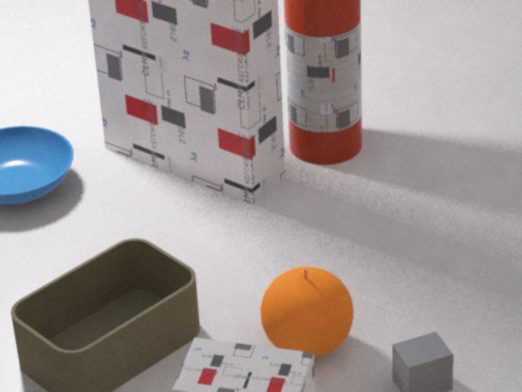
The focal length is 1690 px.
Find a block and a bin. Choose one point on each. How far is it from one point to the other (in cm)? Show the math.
Block: pixel (422, 364), depth: about 141.4 cm
Bin: pixel (100, 310), depth: about 154.7 cm
Offset across the image: about 28.4 cm
Depth offset = 154.7 - 141.4 = 13.3 cm
Straight-line distance = sqrt(offset across the image^2 + depth offset^2) = sqrt(28.4^2 + 13.3^2) = 31.4 cm
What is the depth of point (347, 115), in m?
1.702
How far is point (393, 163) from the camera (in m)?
1.726
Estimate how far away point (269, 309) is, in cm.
145.5
